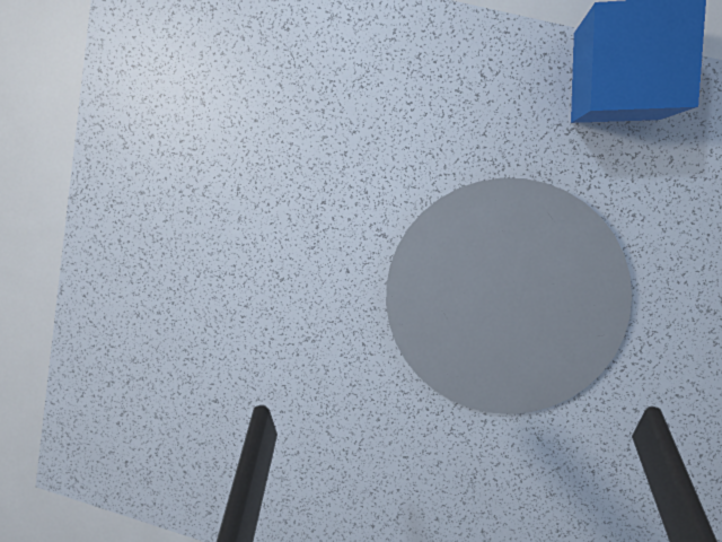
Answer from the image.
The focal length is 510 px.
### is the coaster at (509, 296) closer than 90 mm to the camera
no

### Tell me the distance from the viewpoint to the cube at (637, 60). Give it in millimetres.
156 mm

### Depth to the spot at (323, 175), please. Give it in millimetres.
218 mm

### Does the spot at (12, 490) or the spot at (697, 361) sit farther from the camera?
the spot at (12, 490)

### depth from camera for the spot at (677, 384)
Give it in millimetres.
201 mm

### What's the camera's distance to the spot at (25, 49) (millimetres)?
237 mm

